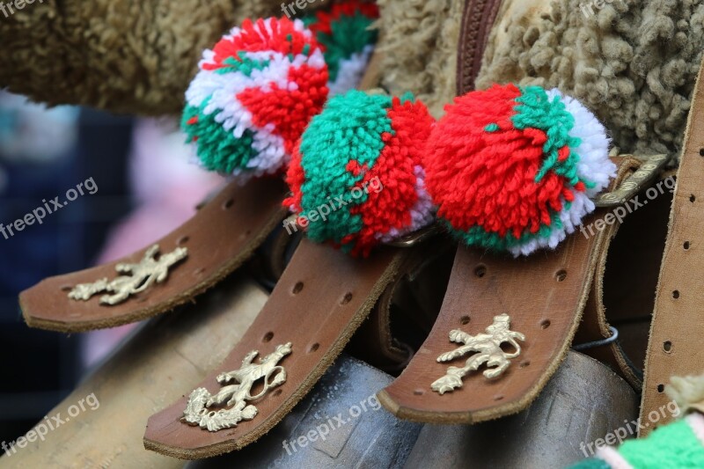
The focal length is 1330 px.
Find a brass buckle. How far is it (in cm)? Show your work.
Location: (634, 182)
Endpoints: (601, 207), (667, 156)
Apparent size = √((667 - 601)² + (207 - 156)²) = 83 px
Physical size ≈ 3.2 cm
Distance = focal length × physical size / apparent size = 1330 × 3.2 / 83 = 51.3 cm
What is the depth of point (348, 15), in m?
0.68
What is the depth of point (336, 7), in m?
0.68
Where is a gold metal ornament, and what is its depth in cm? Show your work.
Location: (132, 277)
Endpoints: (73, 299), (187, 252)
Apparent size = √((187 - 73)² + (299 - 252)²) = 123 px
Physical size ≈ 5.8 cm
Distance = focal length × physical size / apparent size = 1330 × 5.8 / 123 = 62.7 cm
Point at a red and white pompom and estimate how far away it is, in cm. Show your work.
Location: (516, 167)
Endpoints: (428, 185), (607, 150)
Apparent size = √((607 - 428)² + (185 - 150)²) = 182 px
Physical size ≈ 6.9 cm
Distance = focal length × physical size / apparent size = 1330 × 6.9 / 182 = 50.4 cm
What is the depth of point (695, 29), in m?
0.51
